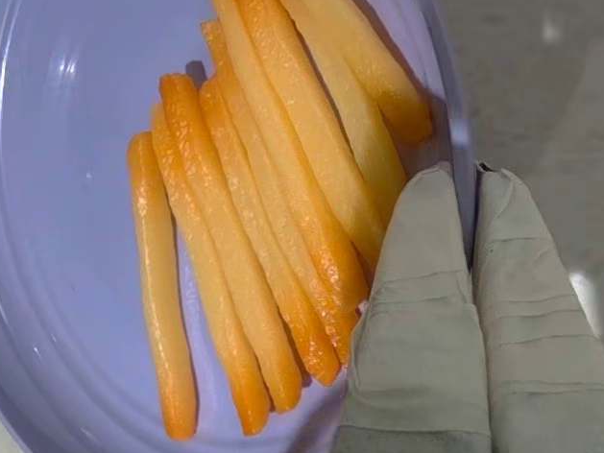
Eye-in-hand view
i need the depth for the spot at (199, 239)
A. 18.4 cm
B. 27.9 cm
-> A
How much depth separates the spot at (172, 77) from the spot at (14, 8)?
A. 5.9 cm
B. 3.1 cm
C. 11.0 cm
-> B
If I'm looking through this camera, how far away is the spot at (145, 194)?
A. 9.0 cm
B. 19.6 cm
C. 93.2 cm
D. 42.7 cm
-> B
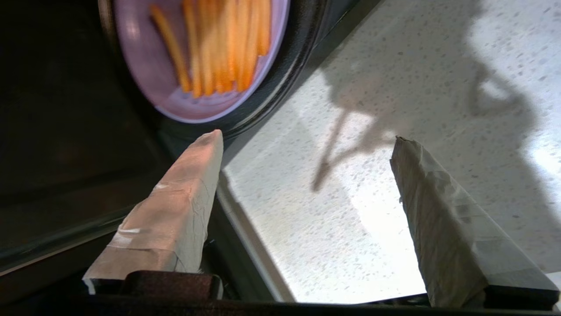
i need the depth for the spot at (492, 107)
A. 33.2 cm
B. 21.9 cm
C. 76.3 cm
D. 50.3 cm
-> B
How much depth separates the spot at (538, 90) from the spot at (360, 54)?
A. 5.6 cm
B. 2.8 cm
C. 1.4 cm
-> A
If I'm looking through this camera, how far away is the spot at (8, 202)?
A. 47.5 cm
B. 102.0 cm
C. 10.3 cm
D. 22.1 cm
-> D
